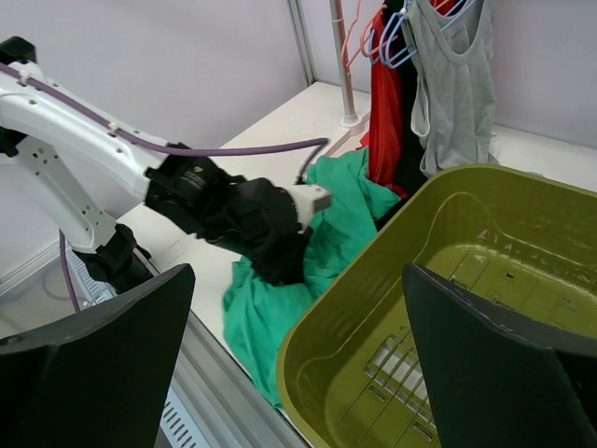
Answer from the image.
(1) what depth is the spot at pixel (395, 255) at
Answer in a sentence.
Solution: The spot at pixel (395, 255) is at a depth of 47 cm.
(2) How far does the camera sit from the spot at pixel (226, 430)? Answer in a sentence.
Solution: In this image, the depth of the spot at pixel (226, 430) is roughly 48 cm.
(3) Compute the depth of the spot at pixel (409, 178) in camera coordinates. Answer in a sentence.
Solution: From the lens, the spot at pixel (409, 178) is about 59 cm away.
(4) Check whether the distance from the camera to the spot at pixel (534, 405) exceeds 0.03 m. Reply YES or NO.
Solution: YES.
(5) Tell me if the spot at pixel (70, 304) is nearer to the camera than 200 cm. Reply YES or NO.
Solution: YES.
